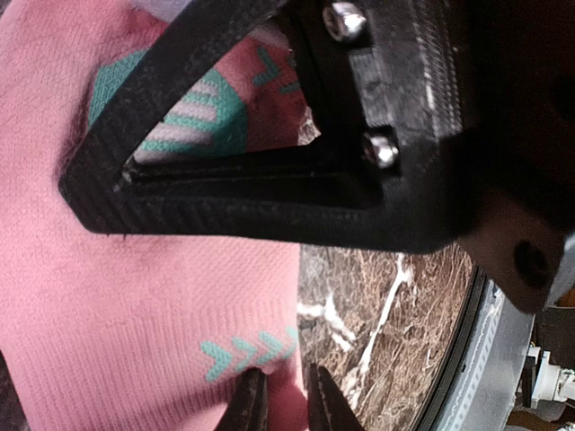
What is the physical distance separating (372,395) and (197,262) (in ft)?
0.410

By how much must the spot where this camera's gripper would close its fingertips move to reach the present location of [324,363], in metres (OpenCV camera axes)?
(0.017, 0.008, 0.027)

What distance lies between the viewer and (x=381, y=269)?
0.144 meters

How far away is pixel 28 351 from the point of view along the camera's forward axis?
51 mm

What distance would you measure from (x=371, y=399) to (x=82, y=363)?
0.139 meters

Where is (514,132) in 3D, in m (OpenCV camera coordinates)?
(0.037, -0.013, 0.038)

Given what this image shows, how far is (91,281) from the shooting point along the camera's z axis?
0.063 metres

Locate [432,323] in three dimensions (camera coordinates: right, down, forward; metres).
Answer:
(0.101, 0.071, 0.178)

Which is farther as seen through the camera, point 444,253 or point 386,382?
point 444,253

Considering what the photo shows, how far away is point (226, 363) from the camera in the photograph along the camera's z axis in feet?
0.266

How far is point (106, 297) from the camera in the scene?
65 millimetres

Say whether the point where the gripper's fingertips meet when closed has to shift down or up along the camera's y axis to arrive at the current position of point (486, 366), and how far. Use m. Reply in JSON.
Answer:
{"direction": "down", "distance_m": 0.112}

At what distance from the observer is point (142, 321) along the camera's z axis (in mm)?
70

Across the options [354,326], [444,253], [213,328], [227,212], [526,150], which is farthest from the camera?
[444,253]

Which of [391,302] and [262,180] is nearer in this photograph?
[262,180]

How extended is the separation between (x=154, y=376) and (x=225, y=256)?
0.039 m

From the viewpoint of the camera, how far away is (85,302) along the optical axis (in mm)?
62

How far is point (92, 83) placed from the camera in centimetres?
6.3

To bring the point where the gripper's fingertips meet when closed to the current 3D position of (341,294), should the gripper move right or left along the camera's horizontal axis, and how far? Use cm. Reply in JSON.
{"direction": "right", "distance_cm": 2.4}

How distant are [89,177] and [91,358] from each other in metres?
0.045

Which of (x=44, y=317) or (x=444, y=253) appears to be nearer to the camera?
(x=44, y=317)

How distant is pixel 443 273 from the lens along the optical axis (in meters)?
0.187

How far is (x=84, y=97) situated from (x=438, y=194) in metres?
0.081

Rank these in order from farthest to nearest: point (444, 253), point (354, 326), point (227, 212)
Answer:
point (444, 253), point (354, 326), point (227, 212)

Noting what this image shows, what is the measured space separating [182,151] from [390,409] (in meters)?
0.177

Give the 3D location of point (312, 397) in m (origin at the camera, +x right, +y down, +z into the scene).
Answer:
(0.008, 0.047, 0.071)

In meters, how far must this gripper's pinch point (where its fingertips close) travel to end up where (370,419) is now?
0.088
